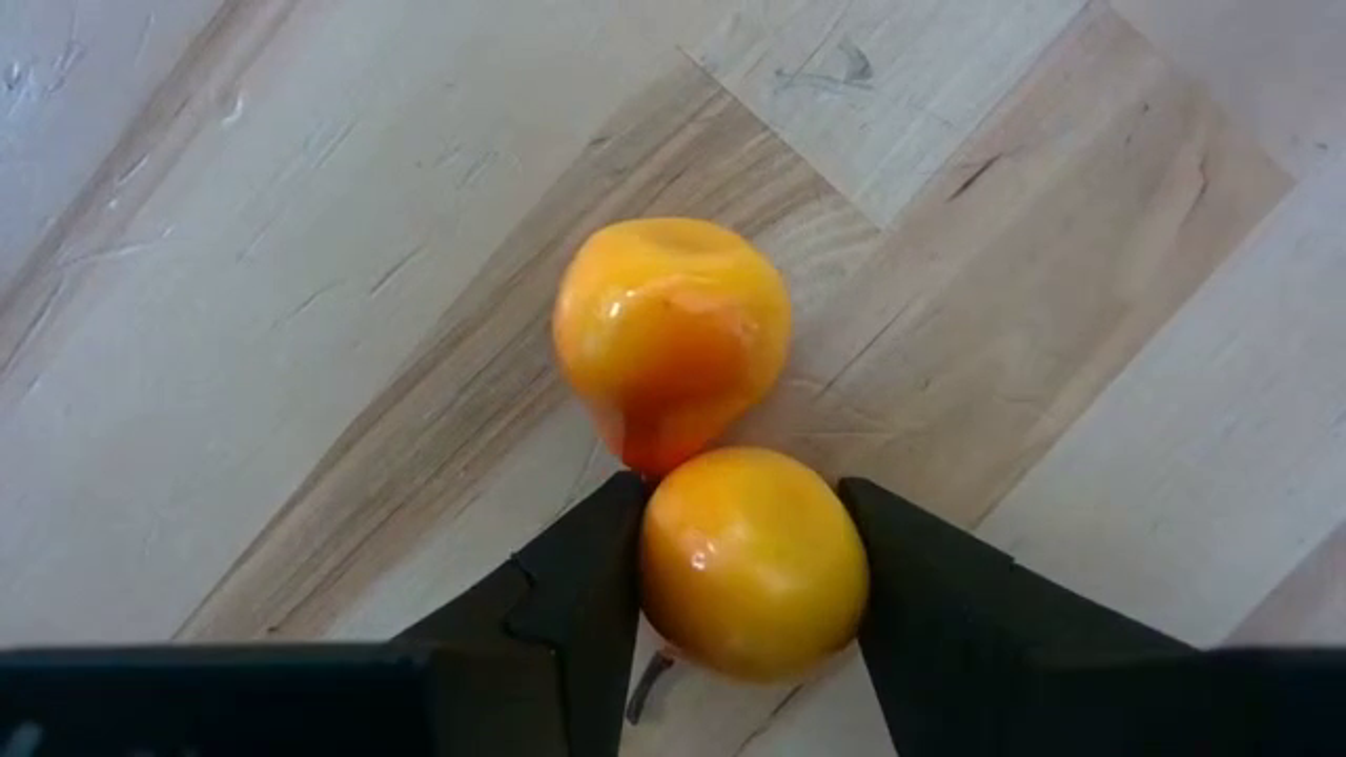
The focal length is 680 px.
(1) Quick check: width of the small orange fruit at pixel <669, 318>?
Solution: 27 millimetres
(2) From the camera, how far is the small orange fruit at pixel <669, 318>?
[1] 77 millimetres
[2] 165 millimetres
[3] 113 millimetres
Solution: [1]
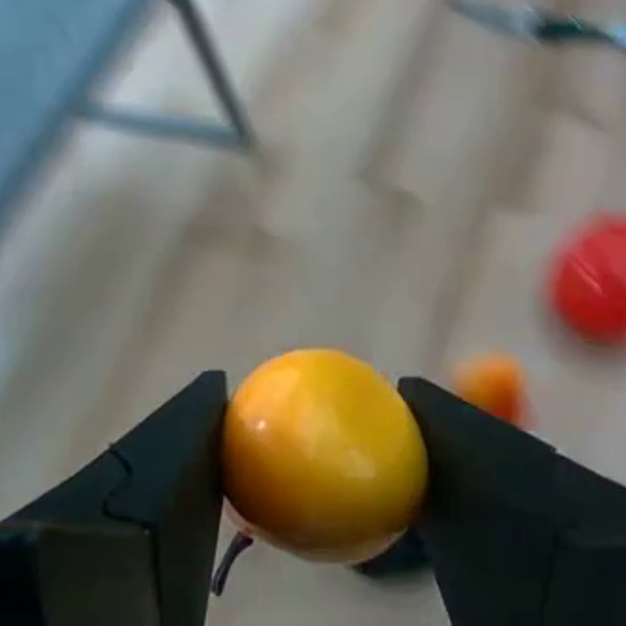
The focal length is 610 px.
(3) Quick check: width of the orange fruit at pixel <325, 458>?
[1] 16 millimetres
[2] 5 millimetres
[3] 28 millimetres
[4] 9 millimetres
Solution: [3]
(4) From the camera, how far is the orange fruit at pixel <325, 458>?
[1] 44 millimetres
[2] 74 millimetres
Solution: [2]
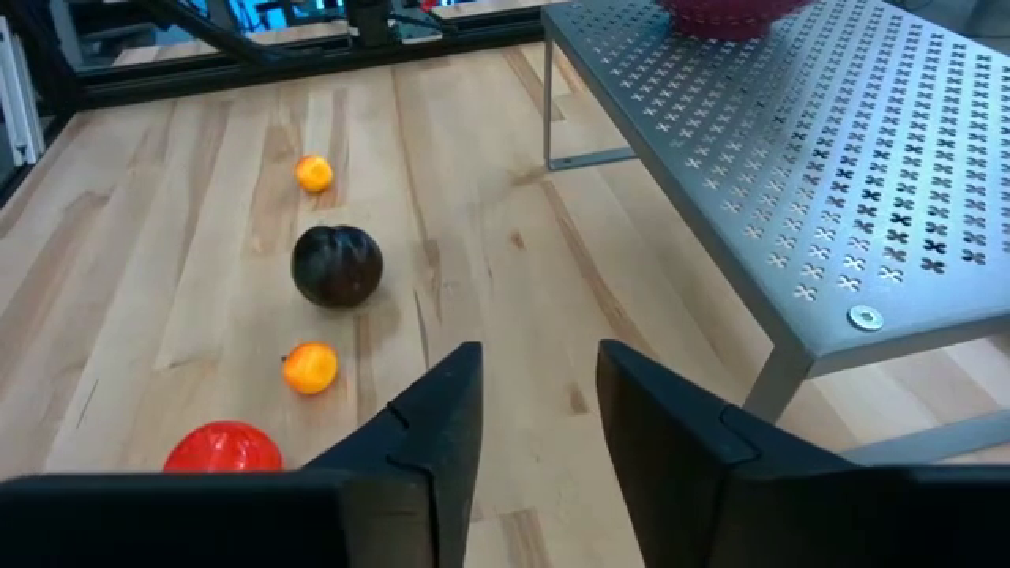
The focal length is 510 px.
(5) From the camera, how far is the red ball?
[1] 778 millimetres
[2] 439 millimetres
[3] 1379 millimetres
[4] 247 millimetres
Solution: [4]
